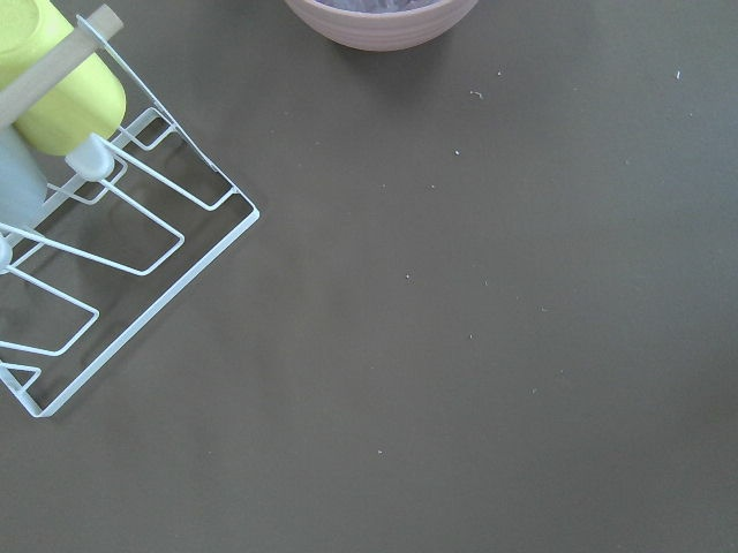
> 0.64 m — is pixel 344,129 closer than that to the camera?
Yep.
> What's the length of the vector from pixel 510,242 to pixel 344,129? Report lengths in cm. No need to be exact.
16
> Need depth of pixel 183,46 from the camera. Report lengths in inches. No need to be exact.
18
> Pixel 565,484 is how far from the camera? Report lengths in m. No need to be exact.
0.38
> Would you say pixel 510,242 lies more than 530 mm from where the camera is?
Nope.
